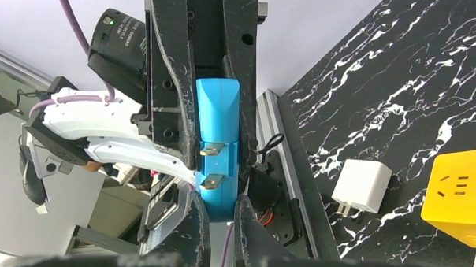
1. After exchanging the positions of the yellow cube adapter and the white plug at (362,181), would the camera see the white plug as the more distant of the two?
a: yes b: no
b
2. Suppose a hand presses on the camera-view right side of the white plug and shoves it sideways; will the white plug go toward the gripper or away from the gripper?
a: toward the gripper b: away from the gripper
a
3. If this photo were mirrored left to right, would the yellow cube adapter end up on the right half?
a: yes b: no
b
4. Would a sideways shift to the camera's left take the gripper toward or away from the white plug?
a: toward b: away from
b
